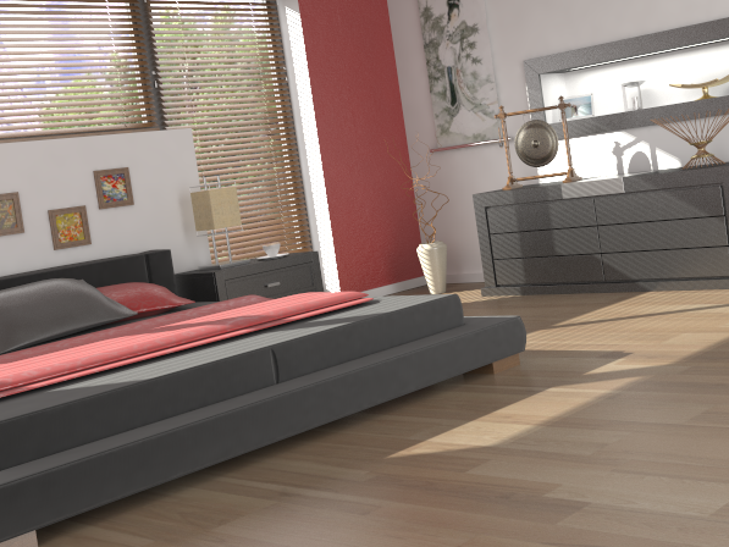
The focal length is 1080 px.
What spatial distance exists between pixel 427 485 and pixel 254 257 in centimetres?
413

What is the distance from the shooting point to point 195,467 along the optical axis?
3.14m

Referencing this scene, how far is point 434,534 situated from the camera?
2432 mm

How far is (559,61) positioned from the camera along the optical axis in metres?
6.36

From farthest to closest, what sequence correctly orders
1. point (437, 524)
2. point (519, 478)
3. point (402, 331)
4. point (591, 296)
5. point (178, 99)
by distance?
point (178, 99) → point (591, 296) → point (402, 331) → point (519, 478) → point (437, 524)

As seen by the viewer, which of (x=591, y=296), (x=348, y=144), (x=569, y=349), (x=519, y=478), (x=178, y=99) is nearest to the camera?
(x=519, y=478)

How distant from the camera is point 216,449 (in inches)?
125

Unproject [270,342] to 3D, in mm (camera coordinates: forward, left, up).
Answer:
(3599, 303, -223)

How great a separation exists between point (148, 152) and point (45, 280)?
1.28 metres

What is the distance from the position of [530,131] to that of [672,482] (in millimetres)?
3936

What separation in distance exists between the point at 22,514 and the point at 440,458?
3.53 feet

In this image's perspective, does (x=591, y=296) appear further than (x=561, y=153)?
No

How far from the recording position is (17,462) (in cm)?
295

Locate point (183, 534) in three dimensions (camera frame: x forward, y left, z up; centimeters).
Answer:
(275, 44, -63)

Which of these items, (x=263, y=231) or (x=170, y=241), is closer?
(x=170, y=241)

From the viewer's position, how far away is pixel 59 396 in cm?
318

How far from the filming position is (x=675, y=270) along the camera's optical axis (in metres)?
5.43

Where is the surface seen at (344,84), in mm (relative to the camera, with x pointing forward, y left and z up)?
(7033, 127, 1229)

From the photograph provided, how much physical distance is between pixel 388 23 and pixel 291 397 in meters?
4.48

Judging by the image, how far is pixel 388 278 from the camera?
724cm

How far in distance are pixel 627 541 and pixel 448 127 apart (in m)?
5.13

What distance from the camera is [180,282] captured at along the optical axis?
588cm

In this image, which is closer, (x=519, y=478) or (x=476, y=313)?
(x=519, y=478)
